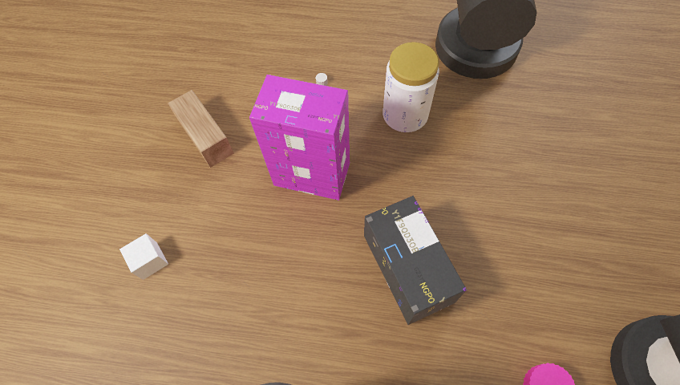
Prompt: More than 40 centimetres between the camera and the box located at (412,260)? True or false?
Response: True

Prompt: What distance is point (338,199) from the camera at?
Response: 67 centimetres

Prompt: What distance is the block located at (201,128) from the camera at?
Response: 67 centimetres

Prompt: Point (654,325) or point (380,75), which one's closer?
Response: Point (654,325)

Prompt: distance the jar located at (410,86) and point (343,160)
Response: 13 centimetres

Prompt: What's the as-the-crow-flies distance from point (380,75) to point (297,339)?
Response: 44 centimetres

